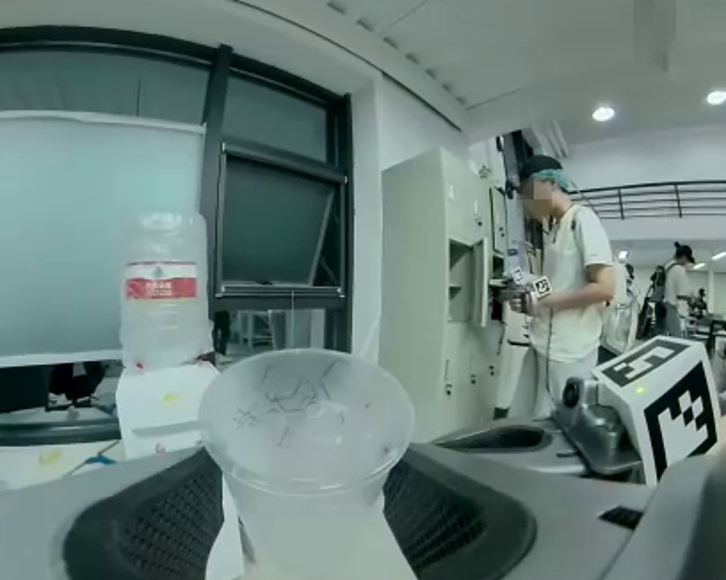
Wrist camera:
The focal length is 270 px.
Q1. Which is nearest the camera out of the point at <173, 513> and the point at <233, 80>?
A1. the point at <173, 513>

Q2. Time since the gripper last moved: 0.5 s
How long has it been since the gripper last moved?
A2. The gripper last moved 0.5 s ago.

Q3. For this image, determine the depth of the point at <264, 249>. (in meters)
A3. 1.60 m

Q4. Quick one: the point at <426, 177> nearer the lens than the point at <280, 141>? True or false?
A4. true

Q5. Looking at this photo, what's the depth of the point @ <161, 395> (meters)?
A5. 0.52 m

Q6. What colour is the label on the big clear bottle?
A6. The label is mostly red with some white.

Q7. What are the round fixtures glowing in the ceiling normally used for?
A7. Lighting the room

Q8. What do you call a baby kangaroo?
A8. A joey

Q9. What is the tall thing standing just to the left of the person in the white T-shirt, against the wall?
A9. A locker cabinet

